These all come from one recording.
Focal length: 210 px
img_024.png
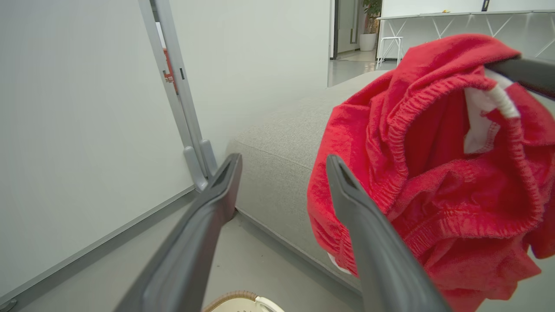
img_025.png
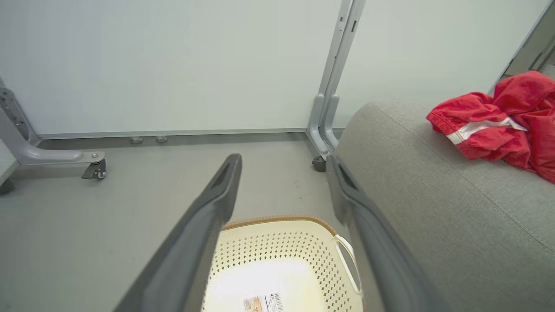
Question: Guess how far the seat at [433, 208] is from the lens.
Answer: Approx. 0.427 m

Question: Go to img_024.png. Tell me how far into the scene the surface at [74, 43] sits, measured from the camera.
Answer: Approx. 0.512 m

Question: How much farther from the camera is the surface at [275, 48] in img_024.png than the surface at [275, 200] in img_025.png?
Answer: 0.259 m

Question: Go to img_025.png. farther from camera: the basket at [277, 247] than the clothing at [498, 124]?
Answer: Yes

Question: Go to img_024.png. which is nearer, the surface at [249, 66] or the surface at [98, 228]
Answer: The surface at [98, 228]

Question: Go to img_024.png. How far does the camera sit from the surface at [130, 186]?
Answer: Approx. 0.728 m

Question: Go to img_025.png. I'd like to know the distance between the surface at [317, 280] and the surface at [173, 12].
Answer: Approx. 0.836 m

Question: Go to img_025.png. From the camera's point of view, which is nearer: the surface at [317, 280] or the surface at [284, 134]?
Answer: The surface at [317, 280]

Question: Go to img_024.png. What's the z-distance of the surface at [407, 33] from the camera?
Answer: Approx. 3.799 m

